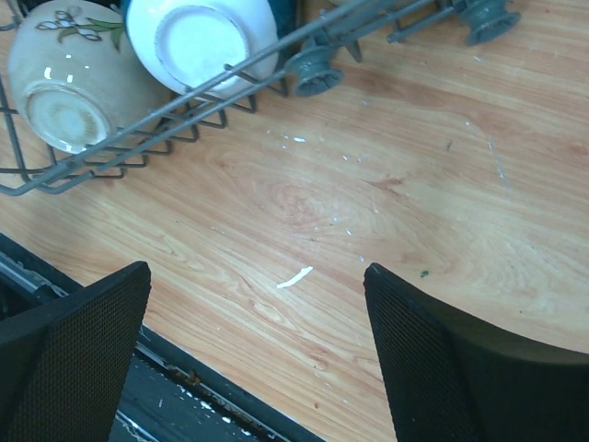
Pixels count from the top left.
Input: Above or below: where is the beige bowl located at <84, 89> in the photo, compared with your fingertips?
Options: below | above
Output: above
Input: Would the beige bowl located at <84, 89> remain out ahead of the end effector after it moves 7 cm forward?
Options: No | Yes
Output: Yes
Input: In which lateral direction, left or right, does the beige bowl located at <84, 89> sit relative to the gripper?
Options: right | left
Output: left
